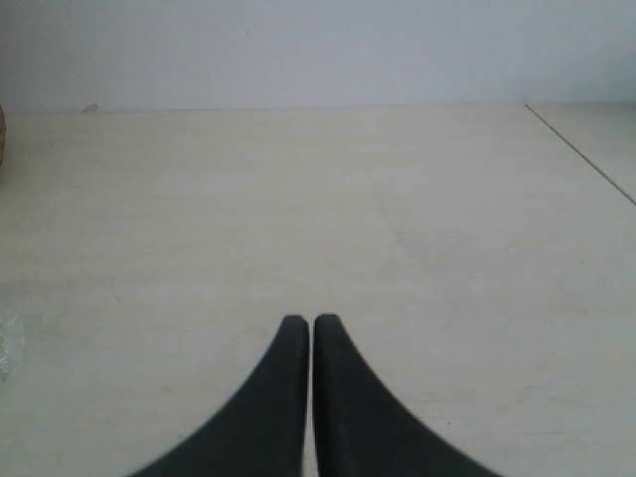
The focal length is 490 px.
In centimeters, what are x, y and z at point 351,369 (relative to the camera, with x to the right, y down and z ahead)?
(0.6, 2.7, 8.9)

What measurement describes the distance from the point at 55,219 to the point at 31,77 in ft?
0.911

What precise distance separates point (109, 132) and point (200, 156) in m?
0.135

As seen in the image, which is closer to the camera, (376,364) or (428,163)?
(376,364)

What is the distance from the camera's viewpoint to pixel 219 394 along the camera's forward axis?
0.296 metres

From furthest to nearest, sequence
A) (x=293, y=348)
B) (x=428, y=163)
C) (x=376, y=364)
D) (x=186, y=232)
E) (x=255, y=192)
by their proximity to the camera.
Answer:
(x=428, y=163)
(x=255, y=192)
(x=186, y=232)
(x=376, y=364)
(x=293, y=348)

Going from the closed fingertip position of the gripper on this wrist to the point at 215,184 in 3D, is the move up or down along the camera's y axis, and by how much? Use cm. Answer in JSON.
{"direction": "up", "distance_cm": 6.8}

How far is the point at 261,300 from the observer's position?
36.2 cm

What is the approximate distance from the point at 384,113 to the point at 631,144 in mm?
298

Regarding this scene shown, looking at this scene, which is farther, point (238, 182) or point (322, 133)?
point (322, 133)

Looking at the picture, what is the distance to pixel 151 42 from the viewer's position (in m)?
0.605

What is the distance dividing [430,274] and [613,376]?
13.5 cm

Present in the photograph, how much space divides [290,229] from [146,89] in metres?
0.335

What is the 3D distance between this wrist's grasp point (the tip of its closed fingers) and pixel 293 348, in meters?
0.024

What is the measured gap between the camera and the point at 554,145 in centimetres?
58.4

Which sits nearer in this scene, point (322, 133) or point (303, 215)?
point (303, 215)

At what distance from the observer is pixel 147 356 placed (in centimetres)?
31.9

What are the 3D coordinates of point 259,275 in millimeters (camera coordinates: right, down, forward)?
(-45, 44, 385)

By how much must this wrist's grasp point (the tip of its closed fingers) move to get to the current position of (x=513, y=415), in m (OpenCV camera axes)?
(0.114, 0.081, 0.165)

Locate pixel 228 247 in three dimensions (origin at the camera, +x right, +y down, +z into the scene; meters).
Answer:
(-0.075, 0.024, 0.415)

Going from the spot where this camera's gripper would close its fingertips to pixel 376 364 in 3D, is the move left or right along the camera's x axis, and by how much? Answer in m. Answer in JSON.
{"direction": "right", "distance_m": 0.039}

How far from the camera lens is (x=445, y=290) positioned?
0.373 m

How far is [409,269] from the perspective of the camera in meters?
0.392

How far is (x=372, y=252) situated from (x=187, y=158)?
0.840 ft

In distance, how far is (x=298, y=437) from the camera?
0.070 metres

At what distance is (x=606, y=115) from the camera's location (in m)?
0.662

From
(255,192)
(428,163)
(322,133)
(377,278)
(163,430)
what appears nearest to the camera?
(163,430)
